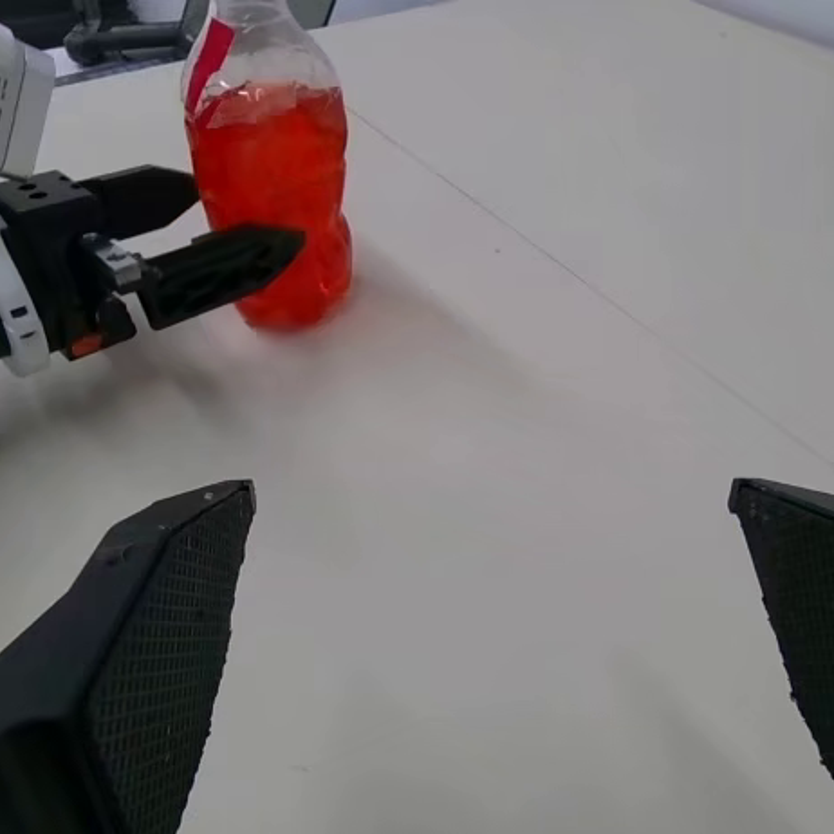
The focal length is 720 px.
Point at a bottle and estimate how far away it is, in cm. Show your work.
Location: (269, 201)
Edge pixels: (191, 168), (345, 163)
Apparent span = √((345 - 191)² + (168 - 163)²) = 154 px
Physical span ≈ 6.3 cm
Depth = focal length · physical span / apparent span = 720 · 6.3 / 154 = 29.5 cm
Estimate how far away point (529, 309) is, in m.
0.359
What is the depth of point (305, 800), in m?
0.194
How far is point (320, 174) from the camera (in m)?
0.296
